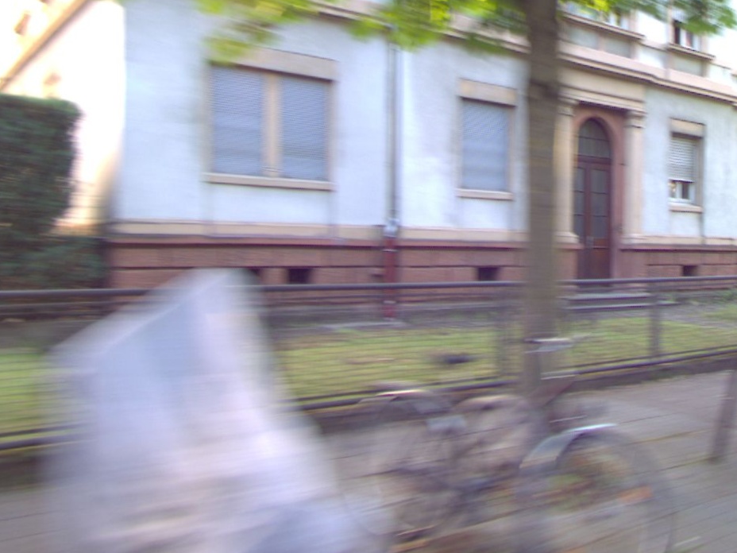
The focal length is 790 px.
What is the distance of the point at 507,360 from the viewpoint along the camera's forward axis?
8.30 meters

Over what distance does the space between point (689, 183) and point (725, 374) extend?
10.8 metres

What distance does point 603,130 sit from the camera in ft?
52.3

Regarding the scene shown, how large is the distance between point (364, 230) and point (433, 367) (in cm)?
555

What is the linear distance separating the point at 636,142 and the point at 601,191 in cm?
125

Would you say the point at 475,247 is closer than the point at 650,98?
Yes

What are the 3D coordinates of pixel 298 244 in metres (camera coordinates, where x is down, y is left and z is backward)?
(-0.48, 1.03, -12.45)

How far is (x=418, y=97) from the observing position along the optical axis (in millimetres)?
13165

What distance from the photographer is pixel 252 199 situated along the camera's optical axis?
40.1 feet

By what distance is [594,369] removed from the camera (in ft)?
25.1

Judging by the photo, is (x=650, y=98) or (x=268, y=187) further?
(x=650, y=98)

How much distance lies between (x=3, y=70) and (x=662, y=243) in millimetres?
14681

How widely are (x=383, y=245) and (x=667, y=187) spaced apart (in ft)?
23.8

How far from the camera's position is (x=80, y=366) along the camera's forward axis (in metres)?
9.15

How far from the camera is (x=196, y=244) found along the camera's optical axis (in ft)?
38.3

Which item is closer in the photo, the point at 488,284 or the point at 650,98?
the point at 488,284

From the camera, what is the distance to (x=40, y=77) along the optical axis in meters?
15.8

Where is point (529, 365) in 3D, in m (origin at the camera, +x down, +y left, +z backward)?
(0.87, -1.64, -7.89)

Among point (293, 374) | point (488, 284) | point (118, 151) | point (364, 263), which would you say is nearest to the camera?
point (293, 374)

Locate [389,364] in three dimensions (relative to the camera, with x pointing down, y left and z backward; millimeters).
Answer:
(830, -223, -7878)

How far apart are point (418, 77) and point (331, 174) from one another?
2166 millimetres

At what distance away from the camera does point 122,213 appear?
37.0ft

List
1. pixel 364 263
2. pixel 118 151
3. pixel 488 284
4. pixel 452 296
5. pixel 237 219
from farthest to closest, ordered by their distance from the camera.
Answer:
1. pixel 488 284
2. pixel 364 263
3. pixel 237 219
4. pixel 118 151
5. pixel 452 296
